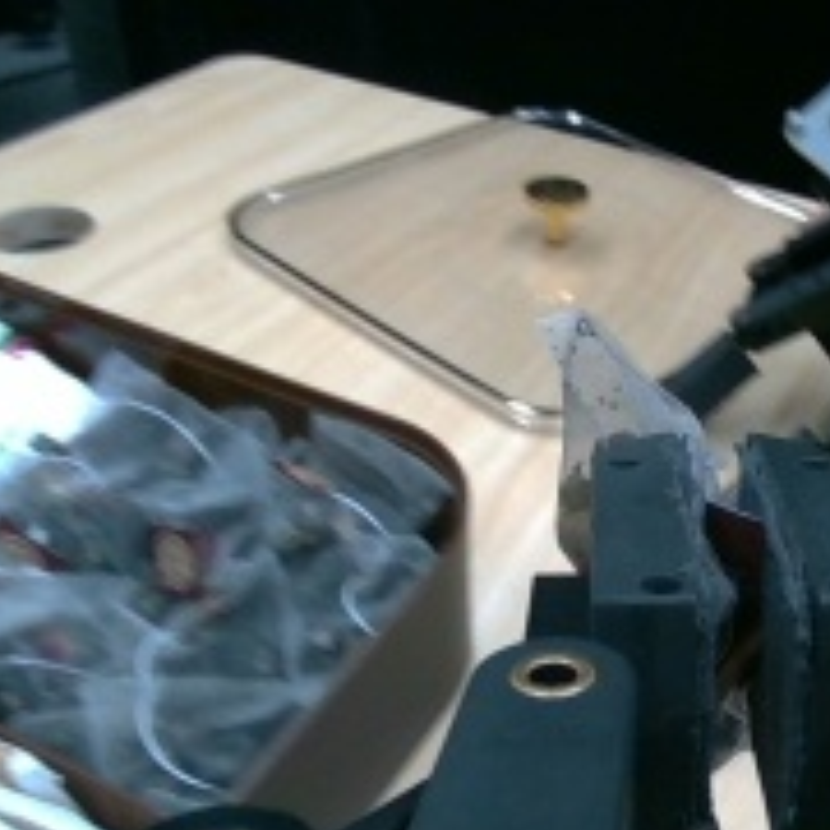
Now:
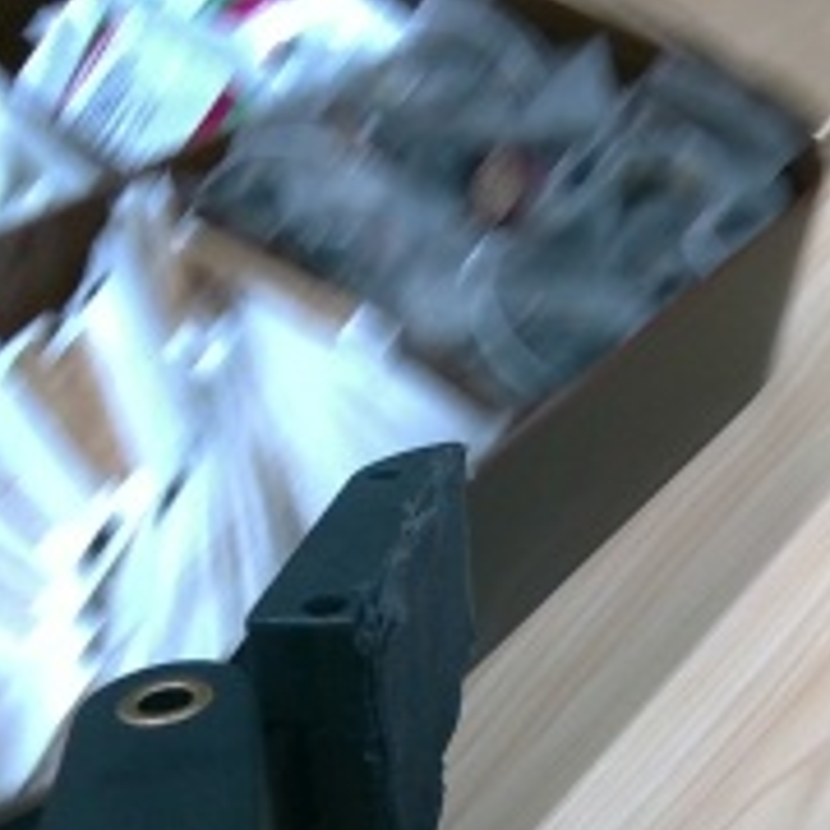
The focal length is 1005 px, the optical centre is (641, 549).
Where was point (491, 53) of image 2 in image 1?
[160, 428]
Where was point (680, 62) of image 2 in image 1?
[330, 418]
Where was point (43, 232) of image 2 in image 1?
out of view
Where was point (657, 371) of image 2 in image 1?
[321, 741]
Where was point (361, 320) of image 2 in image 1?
[35, 746]
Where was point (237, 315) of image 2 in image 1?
out of view
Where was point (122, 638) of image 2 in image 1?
out of view
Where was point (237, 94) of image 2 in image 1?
out of view
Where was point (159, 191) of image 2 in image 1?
out of view
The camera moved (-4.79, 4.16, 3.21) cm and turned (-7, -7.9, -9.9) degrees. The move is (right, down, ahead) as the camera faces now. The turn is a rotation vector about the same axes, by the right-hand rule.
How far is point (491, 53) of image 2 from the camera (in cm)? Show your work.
Same point in image 1: (160, 428)
Lens distortion: small
With the camera's turn undone = (160, 428) rotated by (7, 7.9, 9.9) degrees = (347, 243)
Disparity in y = 243 - 53 = 190 px
Pixels from centre = 243 - 549 = -306 px
Depth = (focal length * move down - pixels from centre * move ahead) / disparity = (1005 * 4.16 - (-306) * 3.21) / 190 = (4180.8 - (-982.26)) / 190 = 5163.06 / 190 = 27.2 cm
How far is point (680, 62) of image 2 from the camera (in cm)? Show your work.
Same point in image 1: (330, 418)
Lens distortion: small
With the camera's turn undone = (330, 418) rotated by (7, 7.9, 9.9) degrees = (507, 257)
Disparity in y = 257 - 62 = 195 px
Pixels from centre = 257 - 549 = -292 px
Depth = (focal length * move down - pixels from centre * move ahead) / disparity = (1005 * 4.16 - (-292) * 3.21) / 195 = (4180.8 - (-937.32)) / 195 = 5118.12 / 195 = 26.2 cm
